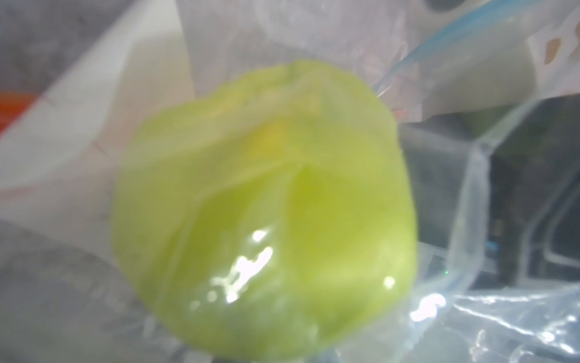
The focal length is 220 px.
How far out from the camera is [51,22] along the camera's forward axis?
0.056m

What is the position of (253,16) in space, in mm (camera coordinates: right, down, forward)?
(-15, -63, 95)

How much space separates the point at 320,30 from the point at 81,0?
0.104 meters

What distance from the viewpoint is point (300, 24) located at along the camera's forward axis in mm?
115

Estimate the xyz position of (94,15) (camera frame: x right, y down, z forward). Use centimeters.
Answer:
(-5.4, -4.3, 6.1)

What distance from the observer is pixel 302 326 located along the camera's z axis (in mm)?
97

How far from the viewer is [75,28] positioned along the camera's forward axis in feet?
0.192

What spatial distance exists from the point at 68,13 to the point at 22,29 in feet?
0.036

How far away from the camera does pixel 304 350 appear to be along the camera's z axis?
9.6cm

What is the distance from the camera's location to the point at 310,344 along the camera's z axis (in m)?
0.073

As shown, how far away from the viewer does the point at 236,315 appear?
0.091 m

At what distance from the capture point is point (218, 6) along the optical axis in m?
0.083

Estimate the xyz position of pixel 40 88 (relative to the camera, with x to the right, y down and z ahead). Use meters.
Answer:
(-0.063, -0.022, 0.054)

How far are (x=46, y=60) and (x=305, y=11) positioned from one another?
107 millimetres

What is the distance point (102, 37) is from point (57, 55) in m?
0.012

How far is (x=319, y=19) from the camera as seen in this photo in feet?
0.413
